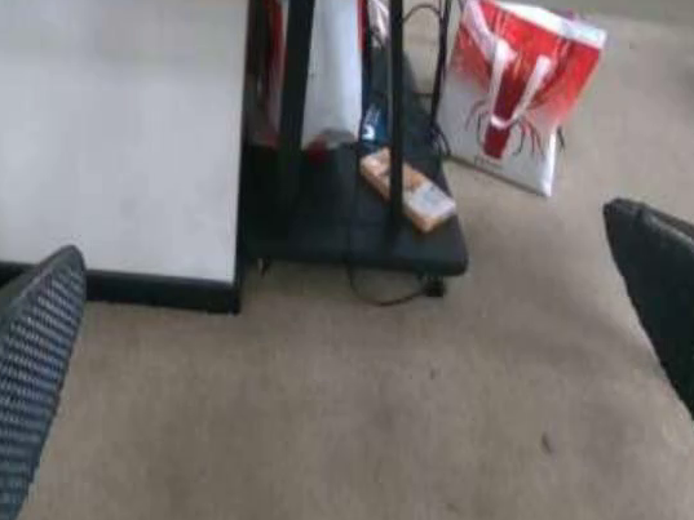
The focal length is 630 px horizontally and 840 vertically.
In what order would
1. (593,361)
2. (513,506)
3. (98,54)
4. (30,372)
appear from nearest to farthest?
(30,372), (98,54), (513,506), (593,361)

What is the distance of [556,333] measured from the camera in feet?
3.806

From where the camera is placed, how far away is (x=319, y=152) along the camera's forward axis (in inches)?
48.79

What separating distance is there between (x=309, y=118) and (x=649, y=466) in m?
0.678

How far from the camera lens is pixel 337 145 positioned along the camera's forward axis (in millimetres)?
1220

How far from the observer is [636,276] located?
113 mm

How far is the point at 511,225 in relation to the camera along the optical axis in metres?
1.346

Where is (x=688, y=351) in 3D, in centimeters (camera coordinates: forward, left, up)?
(10.1, -5.1, -1.0)

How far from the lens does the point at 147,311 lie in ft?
3.306

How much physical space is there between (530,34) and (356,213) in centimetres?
49.2

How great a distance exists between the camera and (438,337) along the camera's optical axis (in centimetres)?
109.4

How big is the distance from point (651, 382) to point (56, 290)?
1.179 metres

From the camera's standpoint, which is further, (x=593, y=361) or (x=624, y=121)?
(x=624, y=121)

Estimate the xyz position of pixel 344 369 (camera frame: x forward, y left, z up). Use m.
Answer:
(1.008, 0.005, -0.131)

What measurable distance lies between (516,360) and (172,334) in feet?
1.880

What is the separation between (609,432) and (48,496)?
82.6 centimetres

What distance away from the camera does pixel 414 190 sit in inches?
46.73

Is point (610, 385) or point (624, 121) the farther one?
point (624, 121)

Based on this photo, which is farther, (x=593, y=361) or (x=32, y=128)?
(x=593, y=361)

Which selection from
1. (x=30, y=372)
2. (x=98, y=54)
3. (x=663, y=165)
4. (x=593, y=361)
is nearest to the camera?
(x=30, y=372)

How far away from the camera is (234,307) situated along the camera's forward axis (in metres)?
1.036

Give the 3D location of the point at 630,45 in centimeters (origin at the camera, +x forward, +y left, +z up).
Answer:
(213.4, -94.0, 53.8)

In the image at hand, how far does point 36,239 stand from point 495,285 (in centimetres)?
81.2
